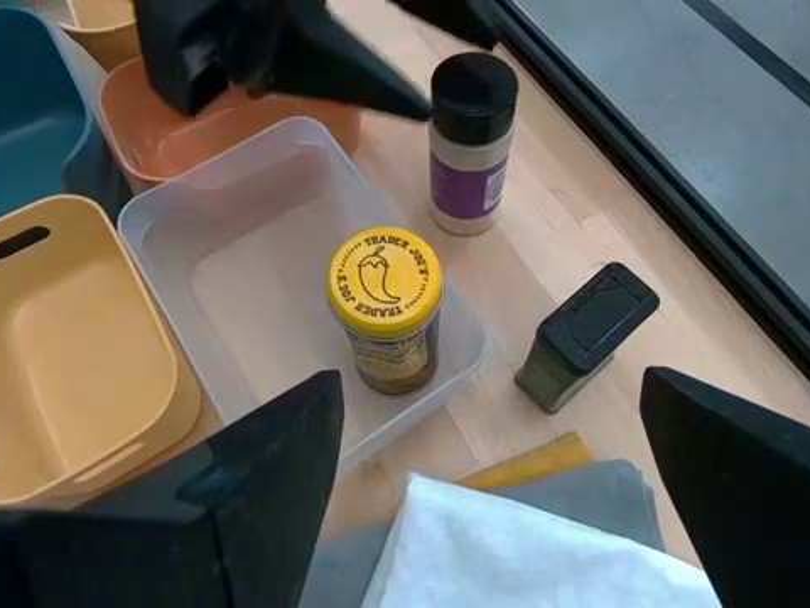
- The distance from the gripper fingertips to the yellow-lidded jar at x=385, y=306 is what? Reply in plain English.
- Looks like 4.8in.
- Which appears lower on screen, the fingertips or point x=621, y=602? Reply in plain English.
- In the frame, point x=621, y=602 appears lower than the fingertips.
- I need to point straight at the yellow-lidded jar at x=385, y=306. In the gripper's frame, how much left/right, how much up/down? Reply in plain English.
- Go 1.2in to the left and 0.9in down.
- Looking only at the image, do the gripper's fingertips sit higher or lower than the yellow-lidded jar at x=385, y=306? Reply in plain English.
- The gripper's fingertips are lower in the image.
